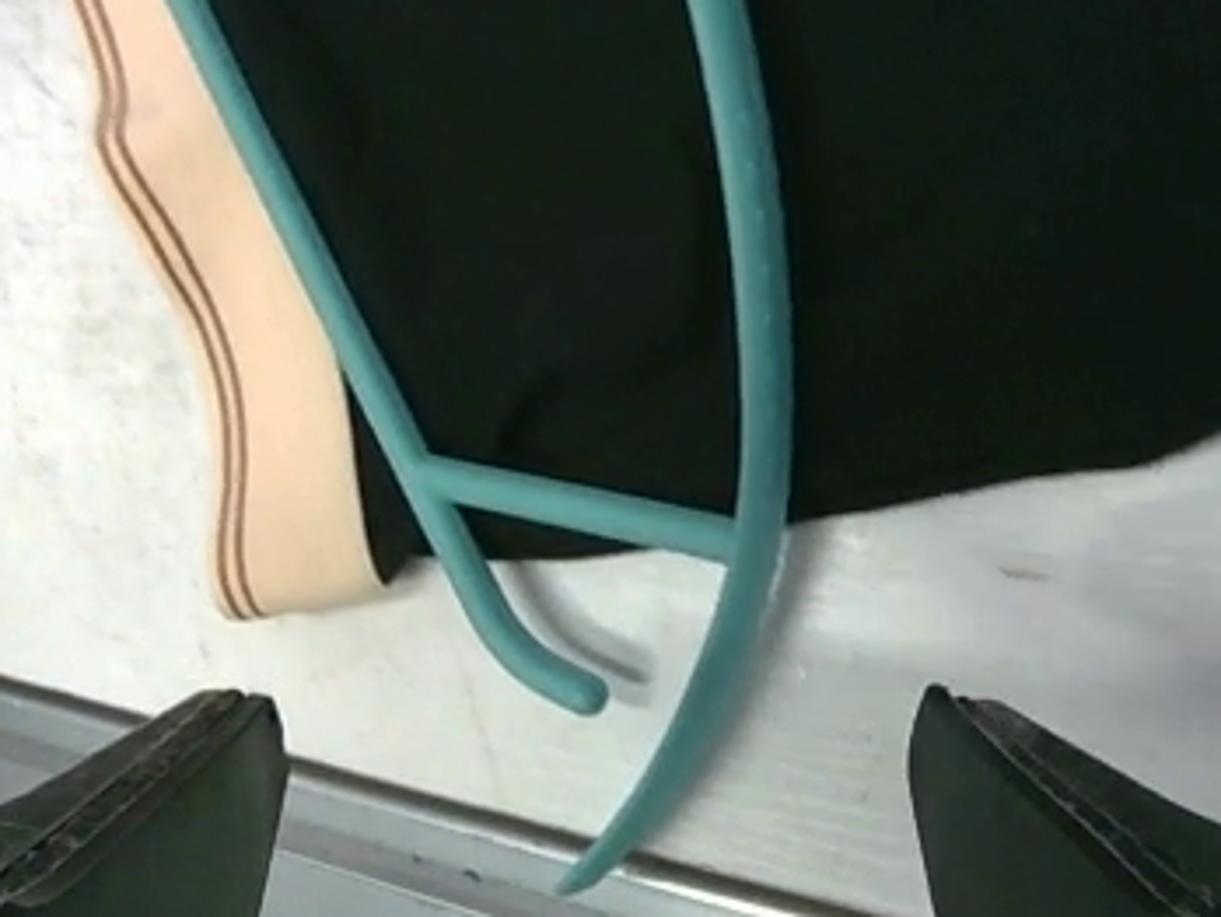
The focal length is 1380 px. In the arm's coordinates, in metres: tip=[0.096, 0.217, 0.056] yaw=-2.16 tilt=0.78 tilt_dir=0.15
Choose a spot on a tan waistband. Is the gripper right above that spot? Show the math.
Tan waistband: at (292, 519)
Spot straight below the gripper: (773, 578)
Error right in the image: about -0.096 m
Error up in the image: about -0.010 m (measured in the arm's xy plane; from this camera angle, the point appears above the landing spot)
Image right, in the arm's axes = (cos(yaw), sin(yaw)) = (cos(-2.16), sin(-2.16)) = (-0.556, -0.831)
Image up, in the arm's axes = (-sin(yaw), cos(yaw)) = (0.831, -0.556)
Move = error right * image right + error up * image up = -0.096 * (-0.556, -0.831) + (-0.010) * (0.831, -0.556) = (0.045, 0.085) m
Target = tip + move = (0.096, 0.217) + (0.045, 0.085) = (0.141, 0.302) m
Length of the move = sqrt(0.045^2 + 0.085^2) = 0.096 m
Lined up (within 0.02 m)? 0.096 >= 0.02, so no
